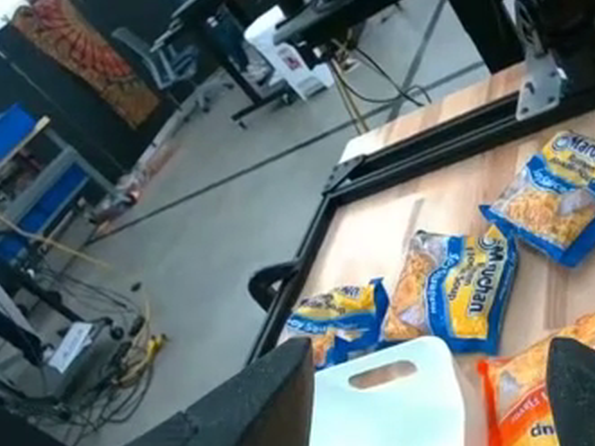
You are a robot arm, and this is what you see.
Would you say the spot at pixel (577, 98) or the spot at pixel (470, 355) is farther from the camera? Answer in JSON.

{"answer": "spot at pixel (577, 98)"}

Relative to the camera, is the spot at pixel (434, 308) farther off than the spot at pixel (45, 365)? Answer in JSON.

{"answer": false}

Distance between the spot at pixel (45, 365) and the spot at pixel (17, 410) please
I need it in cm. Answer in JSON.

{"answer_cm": 31}

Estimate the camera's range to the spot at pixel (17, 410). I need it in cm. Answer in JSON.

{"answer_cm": 313}

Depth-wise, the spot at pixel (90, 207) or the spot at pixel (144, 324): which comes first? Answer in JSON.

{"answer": "spot at pixel (144, 324)"}

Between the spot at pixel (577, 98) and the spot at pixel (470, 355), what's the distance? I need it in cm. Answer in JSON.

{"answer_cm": 31}

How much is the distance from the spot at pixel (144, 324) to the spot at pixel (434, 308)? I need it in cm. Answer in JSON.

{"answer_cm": 307}

